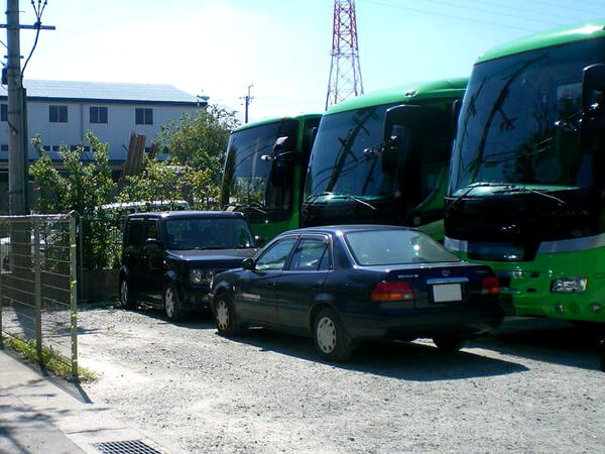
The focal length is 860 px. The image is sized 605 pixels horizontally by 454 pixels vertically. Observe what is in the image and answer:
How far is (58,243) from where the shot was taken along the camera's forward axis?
30.9ft

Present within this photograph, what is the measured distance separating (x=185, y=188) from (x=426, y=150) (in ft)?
29.6

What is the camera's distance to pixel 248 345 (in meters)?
11.3

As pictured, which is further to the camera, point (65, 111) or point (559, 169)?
point (65, 111)

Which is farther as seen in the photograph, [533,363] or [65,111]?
[65,111]

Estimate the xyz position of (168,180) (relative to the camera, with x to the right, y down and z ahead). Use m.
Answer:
(-3.14, -1.10, 20.14)

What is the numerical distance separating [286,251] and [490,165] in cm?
278

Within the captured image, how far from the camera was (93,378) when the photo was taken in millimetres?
8891

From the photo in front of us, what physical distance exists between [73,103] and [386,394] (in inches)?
2046

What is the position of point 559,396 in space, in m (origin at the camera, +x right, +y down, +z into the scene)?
(2.30, 1.52, 7.67)

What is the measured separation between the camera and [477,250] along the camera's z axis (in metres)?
10.8

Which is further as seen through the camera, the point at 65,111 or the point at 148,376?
the point at 65,111

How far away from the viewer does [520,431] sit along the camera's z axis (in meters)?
6.52

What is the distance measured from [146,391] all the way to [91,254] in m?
10.6

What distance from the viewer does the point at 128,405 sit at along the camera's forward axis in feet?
25.5

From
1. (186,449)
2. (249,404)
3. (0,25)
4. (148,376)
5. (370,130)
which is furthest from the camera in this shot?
(0,25)

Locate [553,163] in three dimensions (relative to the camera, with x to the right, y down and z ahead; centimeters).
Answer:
(287, -72, 981)

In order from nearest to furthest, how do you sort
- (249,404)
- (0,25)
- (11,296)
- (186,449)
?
(186,449) → (249,404) → (11,296) → (0,25)

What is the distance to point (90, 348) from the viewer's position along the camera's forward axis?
1112 centimetres

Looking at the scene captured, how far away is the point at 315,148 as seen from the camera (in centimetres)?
1470

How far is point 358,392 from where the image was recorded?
8.02 meters

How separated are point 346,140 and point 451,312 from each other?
527 centimetres

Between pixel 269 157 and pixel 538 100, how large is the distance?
7.52m
